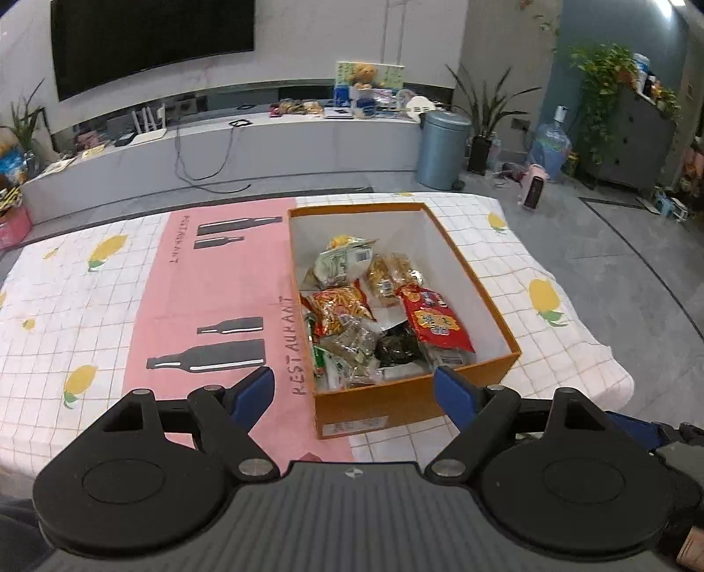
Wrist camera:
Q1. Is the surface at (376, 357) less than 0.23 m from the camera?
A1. No

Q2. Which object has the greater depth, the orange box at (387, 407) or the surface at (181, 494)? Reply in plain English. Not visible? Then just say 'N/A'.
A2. The orange box at (387, 407) is further away.

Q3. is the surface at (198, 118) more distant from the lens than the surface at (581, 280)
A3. Yes

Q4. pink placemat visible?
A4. Yes

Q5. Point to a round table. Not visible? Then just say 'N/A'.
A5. N/A

